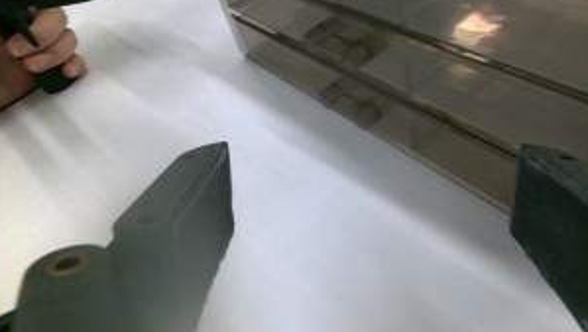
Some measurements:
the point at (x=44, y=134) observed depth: 30.3 cm
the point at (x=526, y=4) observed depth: 10.2 cm
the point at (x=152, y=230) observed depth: 6.7 cm
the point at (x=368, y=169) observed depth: 20.2 cm
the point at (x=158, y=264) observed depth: 6.9 cm
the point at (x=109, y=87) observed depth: 32.1 cm
